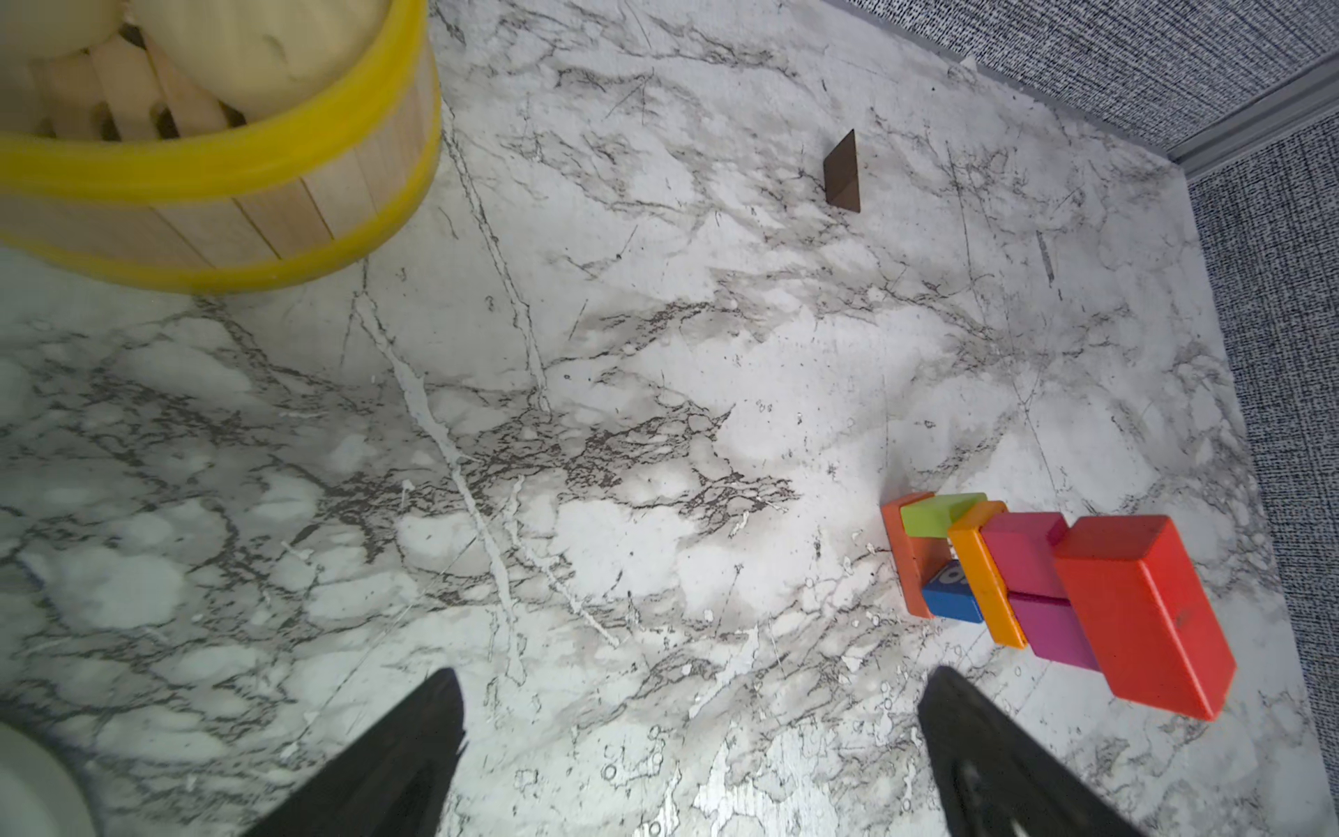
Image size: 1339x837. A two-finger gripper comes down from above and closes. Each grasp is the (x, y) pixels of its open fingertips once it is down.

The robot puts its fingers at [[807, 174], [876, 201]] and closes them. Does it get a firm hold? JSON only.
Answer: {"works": true}

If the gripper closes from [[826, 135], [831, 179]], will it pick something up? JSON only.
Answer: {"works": false, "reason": "finger_hits_object"}

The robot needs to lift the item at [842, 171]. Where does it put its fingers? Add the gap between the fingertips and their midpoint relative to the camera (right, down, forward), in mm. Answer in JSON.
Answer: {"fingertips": [[804, 197], [863, 172]], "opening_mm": 57, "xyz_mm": [91, -143, 291]}

